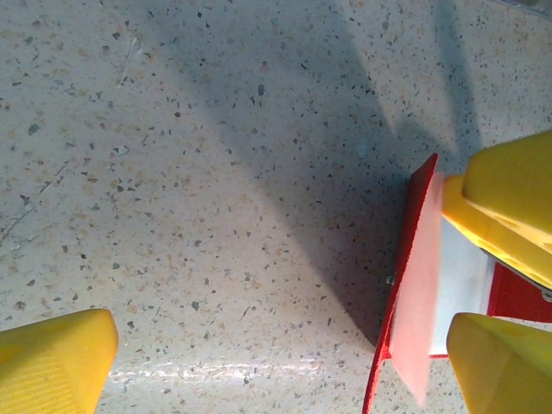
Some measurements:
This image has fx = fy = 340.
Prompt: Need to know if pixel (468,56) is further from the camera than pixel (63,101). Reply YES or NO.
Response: YES

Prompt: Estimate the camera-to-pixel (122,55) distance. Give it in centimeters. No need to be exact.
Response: 14 cm

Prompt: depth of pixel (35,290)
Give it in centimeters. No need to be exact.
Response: 13 cm

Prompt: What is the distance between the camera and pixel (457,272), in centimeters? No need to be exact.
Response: 22 cm

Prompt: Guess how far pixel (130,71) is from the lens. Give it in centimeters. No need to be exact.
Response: 14 cm

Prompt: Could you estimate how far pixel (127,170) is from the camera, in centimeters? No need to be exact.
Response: 14 cm

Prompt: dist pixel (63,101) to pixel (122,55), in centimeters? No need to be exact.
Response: 3 cm

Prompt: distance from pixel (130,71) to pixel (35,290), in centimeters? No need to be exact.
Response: 10 cm

